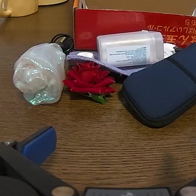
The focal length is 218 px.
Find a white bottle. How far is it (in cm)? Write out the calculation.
Pixel: (129, 47)
Edges: (99, 53), (163, 45)
Size in the image = √((163 − 99)² + (53 − 45)²) = 64 px
Physical size ≈ 8.3 cm
Distance from the camera = focal length × physical size / size in the image = 218 × 8.3 / 64 = 28.3 cm
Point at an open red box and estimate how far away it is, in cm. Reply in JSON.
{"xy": [112, 21], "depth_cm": 33.0}
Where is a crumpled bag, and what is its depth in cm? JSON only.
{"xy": [39, 73], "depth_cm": 21.2}
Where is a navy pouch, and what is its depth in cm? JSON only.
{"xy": [174, 84], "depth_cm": 23.7}
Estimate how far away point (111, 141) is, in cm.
20.6
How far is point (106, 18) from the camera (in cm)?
32.7
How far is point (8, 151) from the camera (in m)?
0.082
